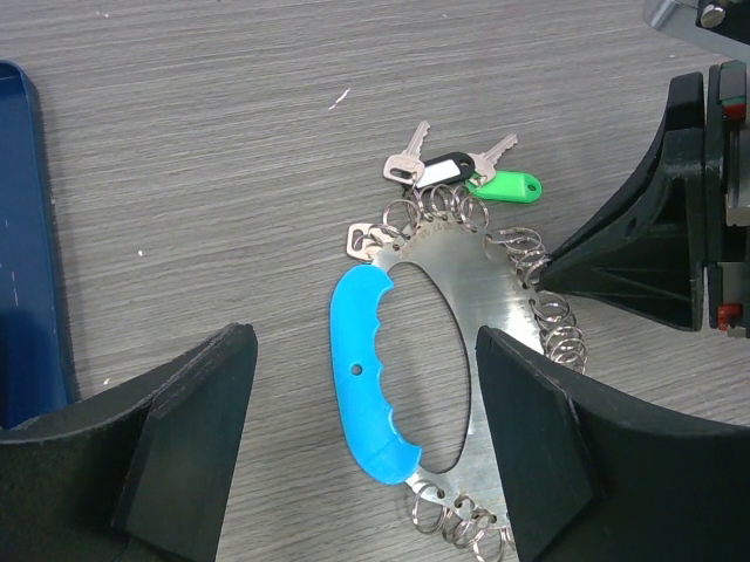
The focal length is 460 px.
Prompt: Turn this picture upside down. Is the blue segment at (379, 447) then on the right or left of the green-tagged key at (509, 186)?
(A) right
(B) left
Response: (A) right

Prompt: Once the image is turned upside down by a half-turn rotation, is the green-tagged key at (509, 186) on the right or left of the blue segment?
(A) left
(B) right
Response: (A) left

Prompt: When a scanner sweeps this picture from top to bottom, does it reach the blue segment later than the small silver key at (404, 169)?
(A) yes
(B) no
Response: (A) yes

